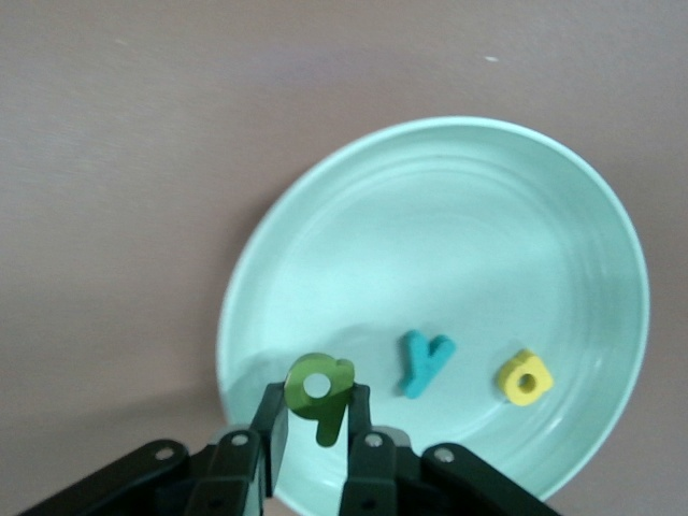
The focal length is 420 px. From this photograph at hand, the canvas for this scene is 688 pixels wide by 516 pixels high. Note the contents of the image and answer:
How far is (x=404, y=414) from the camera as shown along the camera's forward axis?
209mm

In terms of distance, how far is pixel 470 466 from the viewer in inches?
4.14

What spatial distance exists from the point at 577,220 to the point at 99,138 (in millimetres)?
212

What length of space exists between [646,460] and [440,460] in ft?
0.72

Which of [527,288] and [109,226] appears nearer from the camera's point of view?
[109,226]

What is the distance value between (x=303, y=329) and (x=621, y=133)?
0.601 ft

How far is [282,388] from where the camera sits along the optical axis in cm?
15.6

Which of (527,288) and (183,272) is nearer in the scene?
(183,272)

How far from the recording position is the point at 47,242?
173 mm

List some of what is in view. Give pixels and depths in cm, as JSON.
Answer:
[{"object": "green plate", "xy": [452, 238], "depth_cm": 19.3}]

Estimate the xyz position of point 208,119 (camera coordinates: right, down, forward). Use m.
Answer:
(-0.058, -0.059, 0.174)

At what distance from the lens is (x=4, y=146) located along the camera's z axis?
0.538 feet

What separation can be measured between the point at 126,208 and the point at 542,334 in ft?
0.68

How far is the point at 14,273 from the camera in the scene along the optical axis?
17.3 centimetres

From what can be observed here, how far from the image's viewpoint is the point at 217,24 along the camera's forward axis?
0.17 metres

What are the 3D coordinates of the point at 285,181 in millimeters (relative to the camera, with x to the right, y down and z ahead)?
(-27, -35, 183)

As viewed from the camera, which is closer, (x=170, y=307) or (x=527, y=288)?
(x=170, y=307)

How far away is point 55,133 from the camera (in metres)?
0.17
